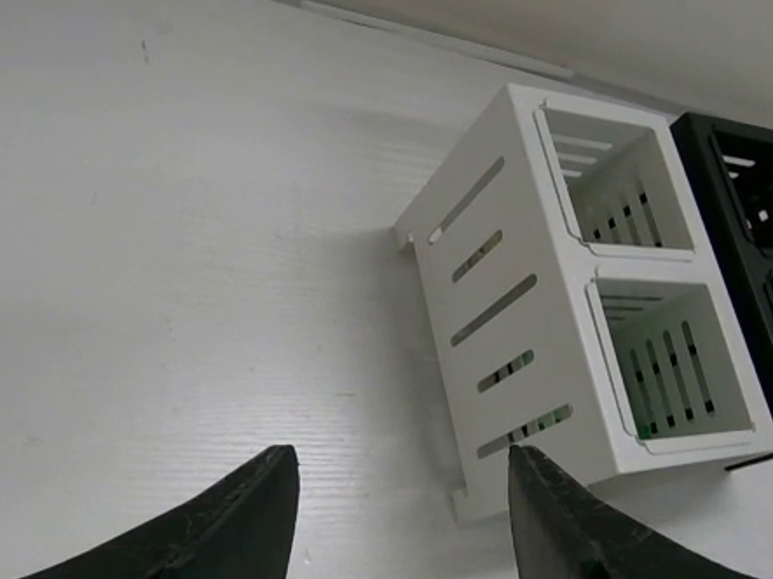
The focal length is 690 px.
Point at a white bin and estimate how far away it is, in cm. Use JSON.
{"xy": [588, 339], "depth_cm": 28.6}
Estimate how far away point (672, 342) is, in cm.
35.8
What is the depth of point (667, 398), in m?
0.36
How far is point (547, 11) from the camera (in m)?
0.52
